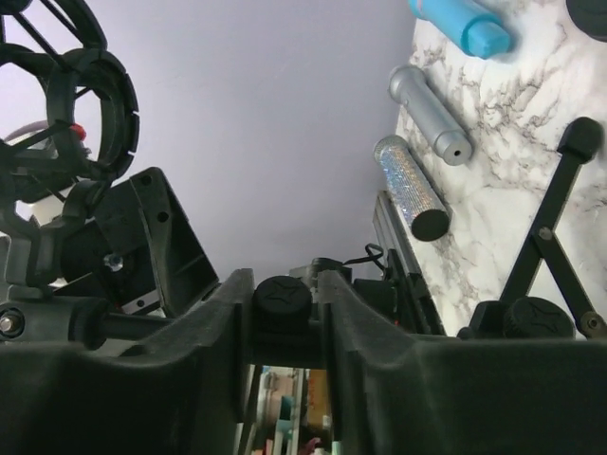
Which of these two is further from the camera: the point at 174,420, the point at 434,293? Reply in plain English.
Out of the point at 174,420 and the point at 434,293, the one further from the camera is the point at 434,293.
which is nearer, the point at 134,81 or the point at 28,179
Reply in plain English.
Of the point at 28,179 and the point at 134,81, the one nearer the lens is the point at 28,179.
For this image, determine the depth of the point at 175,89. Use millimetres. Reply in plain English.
Relative to the camera, the point at 175,89 sits at a depth of 662 millimeters.
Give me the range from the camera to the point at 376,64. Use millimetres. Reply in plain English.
The estimated depth of the point at 376,64 from the camera is 630 millimeters.
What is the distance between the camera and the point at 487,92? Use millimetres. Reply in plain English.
The estimated depth of the point at 487,92 from the camera is 274 millimeters.
